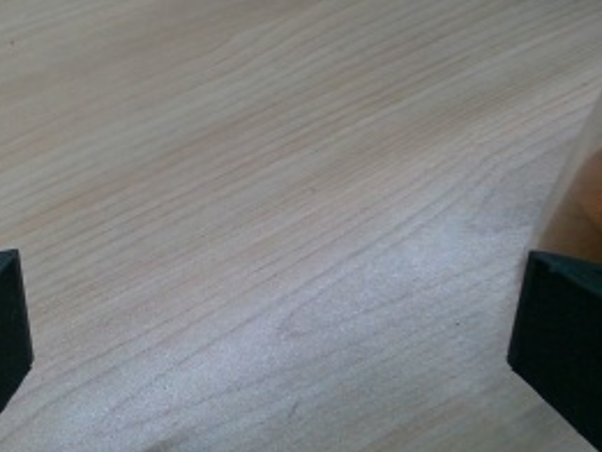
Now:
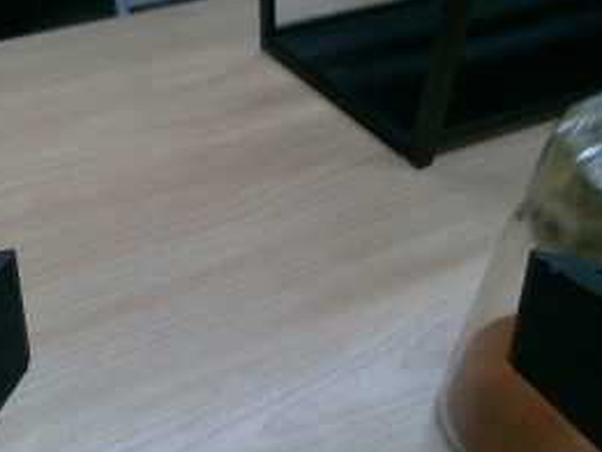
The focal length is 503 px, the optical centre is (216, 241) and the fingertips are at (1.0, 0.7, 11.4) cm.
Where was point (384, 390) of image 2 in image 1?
[443, 265]
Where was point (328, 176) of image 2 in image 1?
[342, 10]
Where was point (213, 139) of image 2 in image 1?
out of view
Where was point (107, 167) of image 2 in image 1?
[60, 40]
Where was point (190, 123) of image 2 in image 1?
out of view
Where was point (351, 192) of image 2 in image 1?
[373, 26]
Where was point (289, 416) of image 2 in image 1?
[312, 311]
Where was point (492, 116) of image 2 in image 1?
out of view
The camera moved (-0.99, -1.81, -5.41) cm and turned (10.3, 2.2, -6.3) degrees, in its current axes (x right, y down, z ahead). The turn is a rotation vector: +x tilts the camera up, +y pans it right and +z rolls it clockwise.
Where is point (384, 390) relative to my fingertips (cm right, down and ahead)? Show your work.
Match in image 1: (443, 265)
Lens distortion: small
Without the rotation = (443, 265) rotated by (-10.3, -2.2, 6.3) degrees = (417, 380)
Shift in x = 417 - 384 = 33 px
Pixels from centre = 417 - 216 = 201 px
Depth = (focal length * move right - pixels from centre * move ahead) / shift = (503 * (-0.99) - 201 * (-5.41)) / 33 = (-497.97 - (-1087.41)) / 33 = 589.44 / 33 = 17.9 cm
Right of the camera = (x - centre x) * depth / focal length = (384 - 216) * 17.9 / 503 = 6.0 cm
Down from the camera = (y - centre y) * depth / focal length = (390 - 241) * 17.9 / 503 = 5.3 cm
From the fingertips = (right, down, depth) - fingertips = (6.0, 5.3, 17.9) - (1.0, 0.7, 11.4) = (5.0, 4.6, 6.5) cm
Between the fingers? no
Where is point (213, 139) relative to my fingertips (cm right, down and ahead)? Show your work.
Match in image 1: out of view, so can't triangulate
Depth by eye ≈ 32.7 cm
Right of the camera = (x - centre x) * depth / focal length = (213 - 216) * 32.7 / 503 = -0.2 cm
Down from the camera = (y - centre y) * depth / focal length = (139 - 241) * 32.7 / 503 = -6.6 cm
From the fingertips = (right, down, depth) - fingertips = (-0.2, -6.6, 32.7) - (1.0, 0.7, 11.4) = (-1.2, -7.3, 21.3) cm
Between the fingers? no
